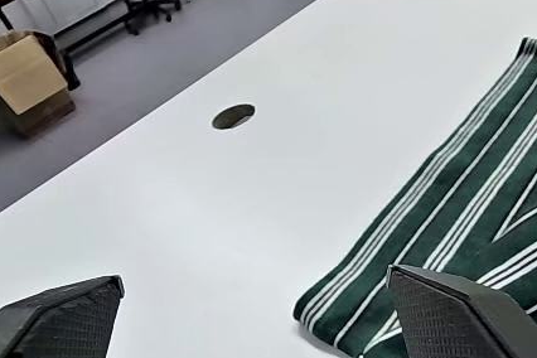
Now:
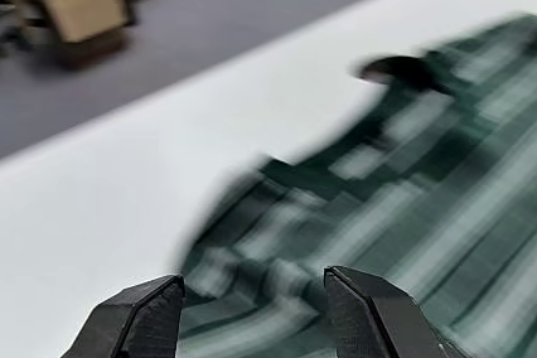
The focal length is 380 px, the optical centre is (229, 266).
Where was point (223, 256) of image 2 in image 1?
moved
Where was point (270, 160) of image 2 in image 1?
hidden
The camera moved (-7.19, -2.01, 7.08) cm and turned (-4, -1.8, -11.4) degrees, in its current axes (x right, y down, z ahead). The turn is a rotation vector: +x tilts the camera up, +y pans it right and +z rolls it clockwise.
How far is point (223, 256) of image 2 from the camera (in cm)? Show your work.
Match in image 1: it moved, so can't triangulate
Depth ≈ 24.5 cm
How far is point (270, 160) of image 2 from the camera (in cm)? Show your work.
Match in image 1: hidden, so can't triangulate
Depth ≈ 31.0 cm
